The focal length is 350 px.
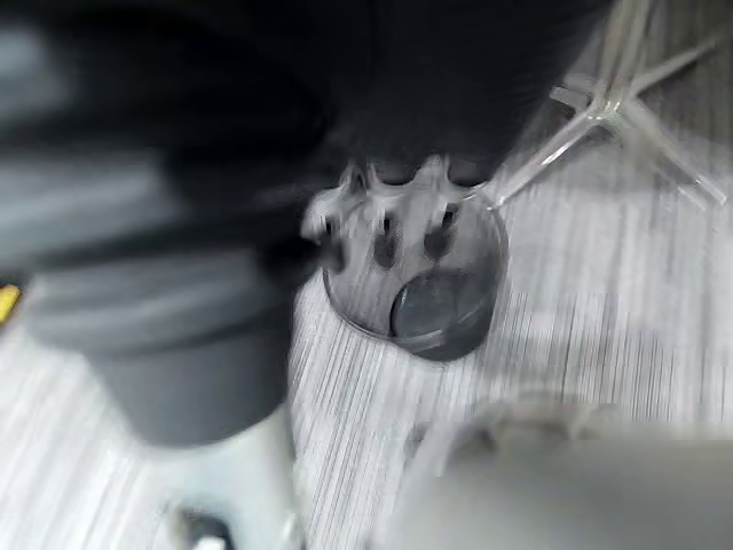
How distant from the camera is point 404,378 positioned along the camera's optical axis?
1.942ft

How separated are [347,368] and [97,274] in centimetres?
60.7

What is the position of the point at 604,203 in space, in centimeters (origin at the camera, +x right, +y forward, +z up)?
(41.2, 57.1, 14.0)

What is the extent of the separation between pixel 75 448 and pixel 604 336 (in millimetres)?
1150

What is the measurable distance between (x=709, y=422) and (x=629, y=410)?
9.0cm

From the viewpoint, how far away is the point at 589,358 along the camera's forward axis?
509 mm

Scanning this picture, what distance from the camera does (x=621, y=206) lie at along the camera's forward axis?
22.00 inches

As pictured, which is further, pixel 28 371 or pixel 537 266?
pixel 28 371

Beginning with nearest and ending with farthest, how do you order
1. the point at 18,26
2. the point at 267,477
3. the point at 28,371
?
1. the point at 18,26
2. the point at 267,477
3. the point at 28,371

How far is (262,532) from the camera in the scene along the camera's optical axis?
121 mm

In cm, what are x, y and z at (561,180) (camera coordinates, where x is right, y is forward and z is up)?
(36.3, 60.8, 19.0)

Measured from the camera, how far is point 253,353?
67 millimetres

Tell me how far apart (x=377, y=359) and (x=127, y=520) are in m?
0.627

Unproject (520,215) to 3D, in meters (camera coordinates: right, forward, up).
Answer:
(0.294, 0.616, 0.129)

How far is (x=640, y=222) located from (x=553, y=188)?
0.141 meters

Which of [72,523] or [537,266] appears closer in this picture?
[537,266]

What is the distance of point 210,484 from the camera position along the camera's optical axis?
109 millimetres

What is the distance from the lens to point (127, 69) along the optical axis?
0.036 m

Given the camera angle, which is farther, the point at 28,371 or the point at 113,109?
the point at 28,371

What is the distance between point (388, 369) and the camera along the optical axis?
608 mm

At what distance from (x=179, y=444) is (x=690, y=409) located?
62.2 centimetres

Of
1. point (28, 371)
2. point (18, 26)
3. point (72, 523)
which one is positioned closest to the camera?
point (18, 26)

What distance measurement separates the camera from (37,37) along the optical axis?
0.109 feet
